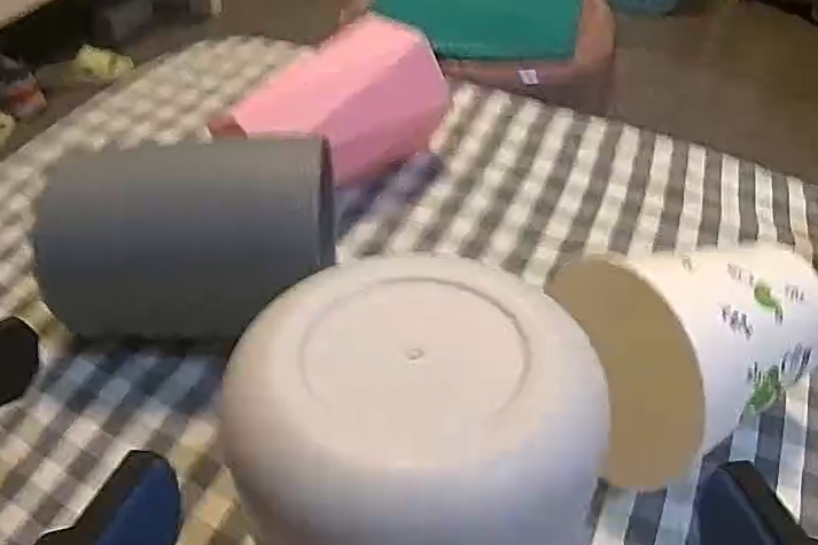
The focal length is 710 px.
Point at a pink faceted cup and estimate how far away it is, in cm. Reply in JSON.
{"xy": [347, 104], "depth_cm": 28.5}
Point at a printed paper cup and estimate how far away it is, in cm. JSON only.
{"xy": [696, 363], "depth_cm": 16.9}
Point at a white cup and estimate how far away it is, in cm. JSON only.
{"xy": [415, 483], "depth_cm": 9.9}
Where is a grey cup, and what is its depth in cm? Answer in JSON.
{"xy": [186, 236], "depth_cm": 20.7}
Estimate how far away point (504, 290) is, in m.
0.13
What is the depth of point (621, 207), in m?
0.32
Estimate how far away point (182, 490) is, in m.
0.20
